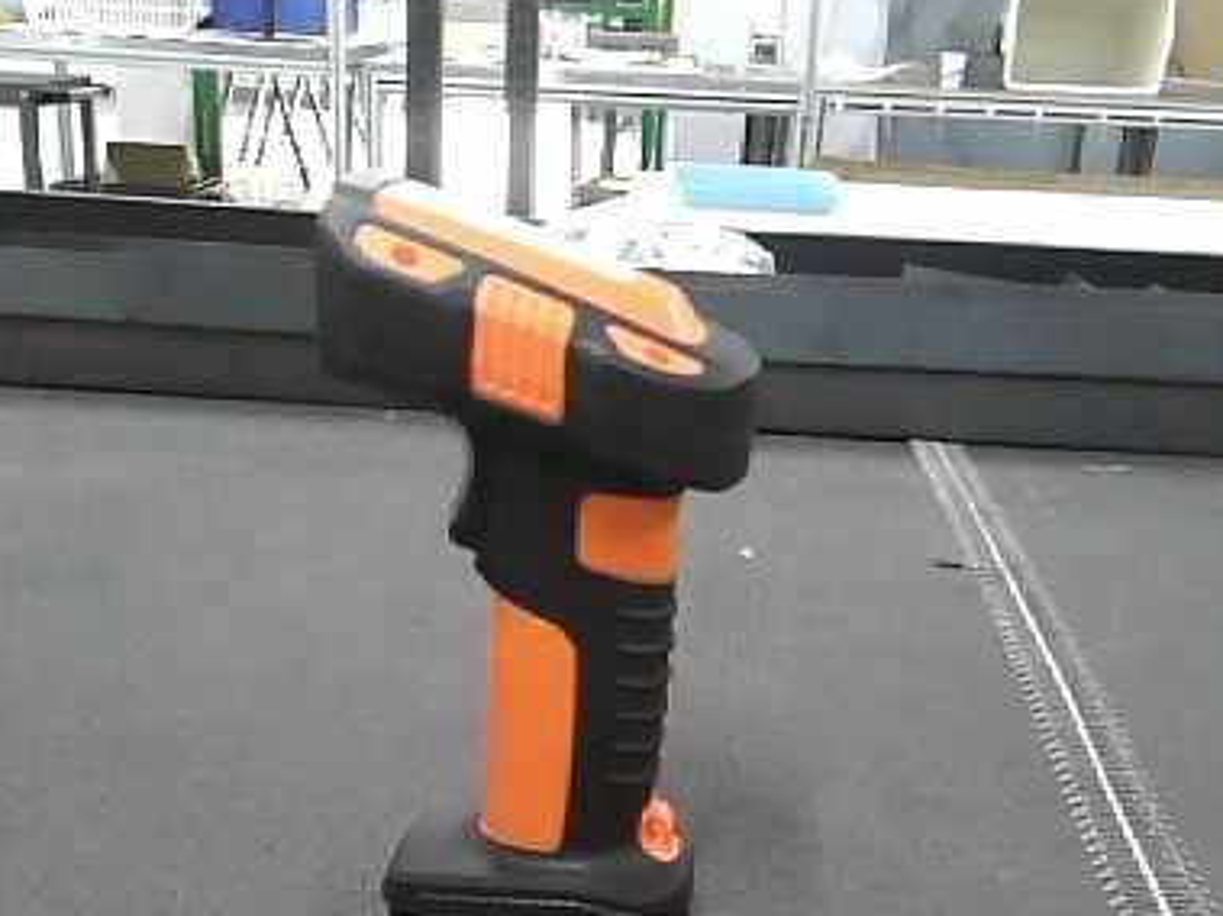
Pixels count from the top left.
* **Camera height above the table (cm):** 23.4
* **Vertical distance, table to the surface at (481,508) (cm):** 11.7
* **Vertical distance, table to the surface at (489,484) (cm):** 12.4
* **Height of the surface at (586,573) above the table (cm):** 10.4
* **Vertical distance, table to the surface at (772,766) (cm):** 0.0
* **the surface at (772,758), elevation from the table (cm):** 0.0
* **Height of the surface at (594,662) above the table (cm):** 8.1
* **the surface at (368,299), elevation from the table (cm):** 16.8
